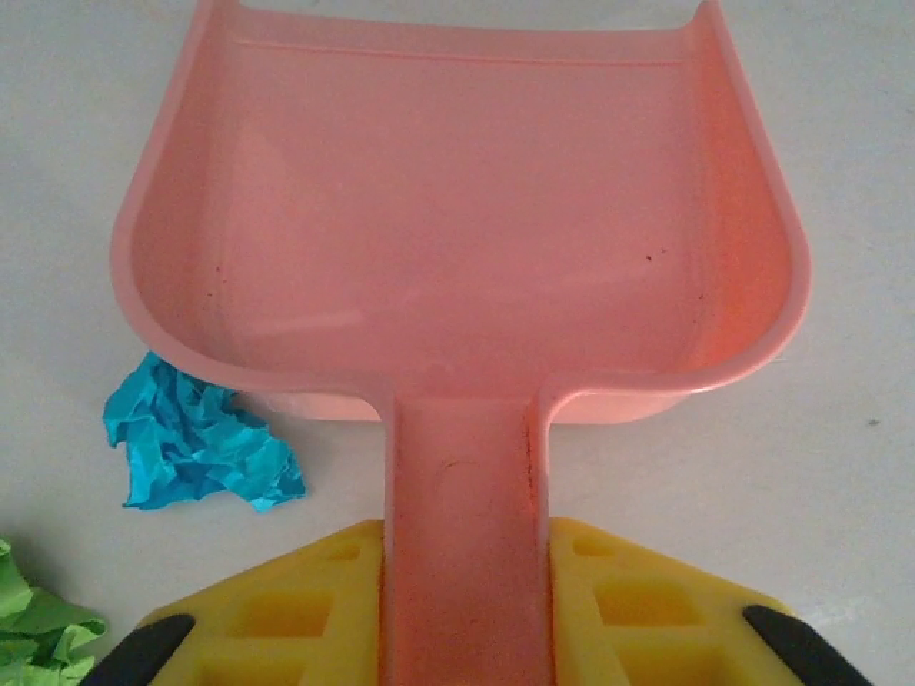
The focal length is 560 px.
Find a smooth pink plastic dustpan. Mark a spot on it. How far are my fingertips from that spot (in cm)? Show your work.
Where the fingertips would meet: at (467, 551), depth ≈ 9.4 cm
Smooth pink plastic dustpan: at (465, 229), depth ≈ 14.6 cm
Forward = object depth - fingertip depth = 14.6 - 9.4 = 5.2 cm
Right of the fingertips ≈ 0.0 cm
Down from the fingertips ≈ -6.4 cm
Total distance = sqrt(forward^2 + right^2 + down^2) = sqrt(5.2^2 + 0.0^2 + (-6.4)^2) = 8.2 cm
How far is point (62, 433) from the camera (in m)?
0.144
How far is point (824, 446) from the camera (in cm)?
14.9
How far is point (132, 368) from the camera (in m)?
0.147
